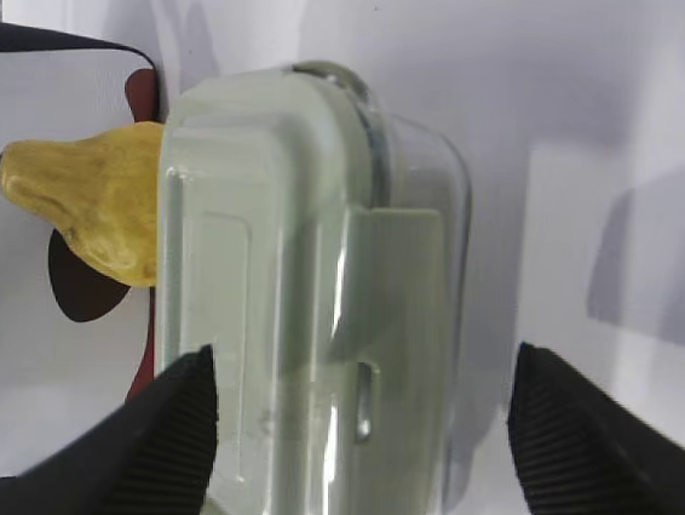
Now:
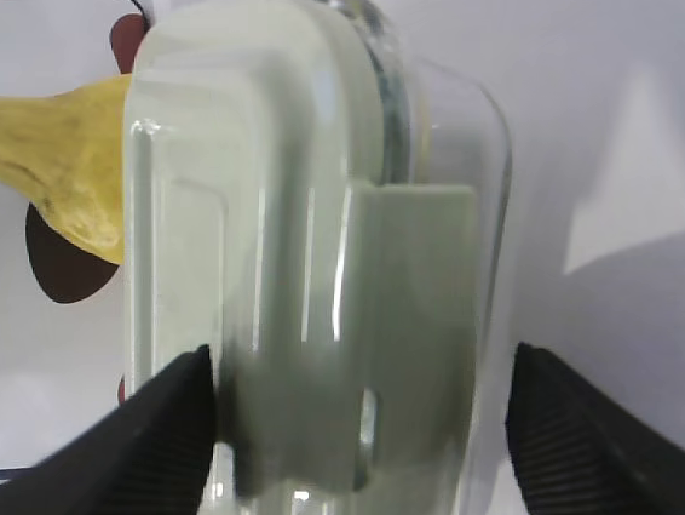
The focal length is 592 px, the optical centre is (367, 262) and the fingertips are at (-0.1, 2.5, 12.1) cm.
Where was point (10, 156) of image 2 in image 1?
[43, 192]
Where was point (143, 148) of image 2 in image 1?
[176, 188]
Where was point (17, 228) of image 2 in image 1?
[39, 255]
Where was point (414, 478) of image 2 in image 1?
[403, 434]
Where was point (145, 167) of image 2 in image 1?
[178, 204]
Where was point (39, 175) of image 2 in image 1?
[68, 207]
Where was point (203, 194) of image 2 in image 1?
[230, 223]
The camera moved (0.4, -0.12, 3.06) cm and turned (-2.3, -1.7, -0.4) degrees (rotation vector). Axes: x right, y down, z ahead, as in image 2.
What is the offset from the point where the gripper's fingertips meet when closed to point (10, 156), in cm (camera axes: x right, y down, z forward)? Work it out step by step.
Same point in image 1: (43, 192)
Lens distortion: small
With the camera's turn undone = (43, 192) rotated by (2.3, 1.7, 0.4) degrees = (64, 167)
Shift in x = 64 - 10 = 54 px
Pixels from centre = 64 - 367 = -303 px
Depth = (focal length * move right - pixels from centre * move ahead) / shift = (592 * 0.4 - (-303) * 3.06) / 54 = (236.8 - (-927.18)) / 54 = 1163.98 / 54 = 21.6 cm
Right of the camera: about -12.9 cm
Down from the camera: about -3.8 cm
Offset = (right, down, depth) - fingertips = (-12.9, -3.8, 21.6) - (-0.1, 2.5, 12.1) = (-12.8, -6.3, 9.5) cm
Is that point where the fingertips would close? no
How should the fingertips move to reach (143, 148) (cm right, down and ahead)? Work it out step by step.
Same point in image 1: (176, 188)
Lens distortion: small
With the camera's turn undone = (176, 188) rotated by (2.3, 1.7, 0.4) degrees = (195, 163)
Shift in x = 195 - 143 = 52 px
Pixels from centre = 195 - 367 = -172 px
Depth = (focal length * move right - pixels from centre * move ahead) / shift = (592 * 0.4 - (-172) * 3.06) / 52 = (236.8 - (-526.32)) / 52 = 763.12 / 52 = 14.7 cm
Right of the camera = (x - centre x) * depth / focal length = (143 - 367) * 14.7 / 592 = -5.6 cm
Down from the camera = (y - centre y) * depth / focal length = (148 - 262) * 14.7 / 592 = -2.8 cm
Offset = (right, down, depth) - fingertips = (-5.6, -2.8, 14.7) - (-0.1, 2.5, 12.1) = (-5.5, -5.3, 2.6) cm
Is that point where the fingertips would close? no
